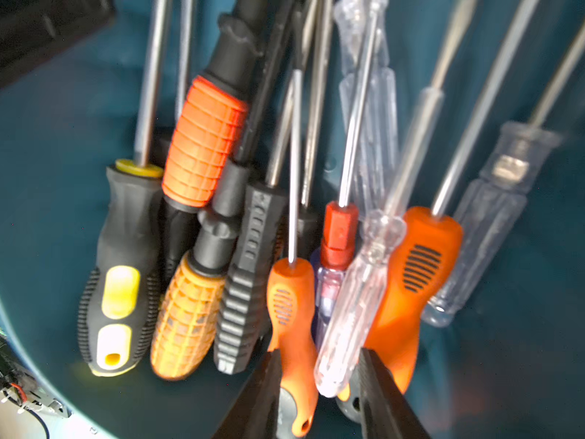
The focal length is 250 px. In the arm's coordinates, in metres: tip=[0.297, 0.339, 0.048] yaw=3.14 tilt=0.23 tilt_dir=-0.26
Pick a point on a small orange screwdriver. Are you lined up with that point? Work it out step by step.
Small orange screwdriver: pixel (290, 304)
Spot straight below the gripper: (323, 362)
Error right in the picture ~ -0.012 m
Error up in the picture ~ 0.024 m
Picture right, in the arm's axes = (cos(yaw), sin(yaw)) = (cos(3.14), sin(3.14)) = (-1.000, 0.002)
Picture up, in the arm's axes = (-sin(yaw), cos(yaw)) = (-0.002, -1.000)
Move = error right * picture right + error up * picture up = -0.012 * (-1.000, 0.002) + 0.024 * (-0.002, -1.000) = (0.012, -0.024) m
Goal = tip + move = (0.297, 0.339) + (0.012, -0.024) = (0.309, 0.315) m
Length of the move = sqrt(0.012**2 + (-0.024)**2) = 0.027 m
Lined up (within 0.02 m)? 0.027 >= 0.02, so no
